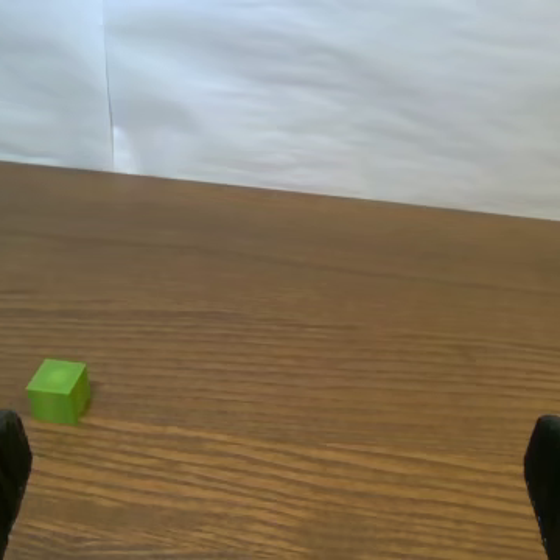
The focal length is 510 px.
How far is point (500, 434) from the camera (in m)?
0.327
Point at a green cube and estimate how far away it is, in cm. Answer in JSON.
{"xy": [59, 391], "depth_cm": 29.2}
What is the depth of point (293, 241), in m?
0.518
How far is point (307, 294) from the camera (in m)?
0.440
